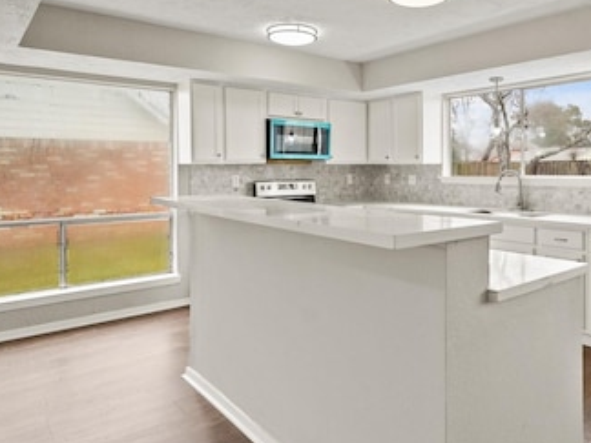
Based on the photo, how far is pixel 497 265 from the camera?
203 cm

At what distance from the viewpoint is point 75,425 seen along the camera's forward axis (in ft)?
9.93

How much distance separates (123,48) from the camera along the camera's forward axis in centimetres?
392

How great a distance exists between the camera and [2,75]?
4.29 meters

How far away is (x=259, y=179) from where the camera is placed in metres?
5.47

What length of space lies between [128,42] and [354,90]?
2346 millimetres

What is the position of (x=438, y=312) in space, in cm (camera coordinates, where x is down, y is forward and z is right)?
(28, 162, 46)

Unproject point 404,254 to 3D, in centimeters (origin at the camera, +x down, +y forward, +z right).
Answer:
(11, 172, 38)

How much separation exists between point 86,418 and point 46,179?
2.26 meters

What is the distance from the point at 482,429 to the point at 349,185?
4.69 metres

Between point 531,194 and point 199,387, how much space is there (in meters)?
3.29

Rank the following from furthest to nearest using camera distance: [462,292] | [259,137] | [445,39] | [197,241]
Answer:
[259,137]
[445,39]
[197,241]
[462,292]

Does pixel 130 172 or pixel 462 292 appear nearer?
pixel 462 292

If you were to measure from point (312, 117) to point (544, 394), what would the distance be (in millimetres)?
3982

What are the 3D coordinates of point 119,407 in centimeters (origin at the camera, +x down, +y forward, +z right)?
(103, 321, -98)

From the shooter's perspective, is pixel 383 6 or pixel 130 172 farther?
pixel 130 172

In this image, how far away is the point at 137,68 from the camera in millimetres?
4222

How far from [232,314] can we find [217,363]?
370 mm

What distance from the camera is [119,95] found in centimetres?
480

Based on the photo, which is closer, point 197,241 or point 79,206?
point 197,241

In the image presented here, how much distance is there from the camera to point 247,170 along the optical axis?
5.37 m

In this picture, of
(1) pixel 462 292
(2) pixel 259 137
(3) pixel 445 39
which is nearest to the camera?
(1) pixel 462 292

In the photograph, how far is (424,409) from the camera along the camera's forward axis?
5.60ft
